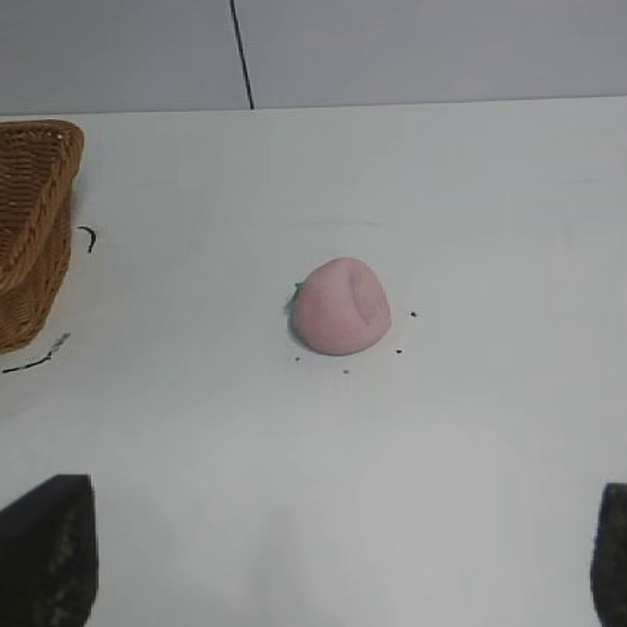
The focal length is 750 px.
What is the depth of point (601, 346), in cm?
47.7
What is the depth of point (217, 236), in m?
0.578
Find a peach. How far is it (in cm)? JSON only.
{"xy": [340, 308], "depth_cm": 47.0}
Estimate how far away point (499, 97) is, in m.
0.700
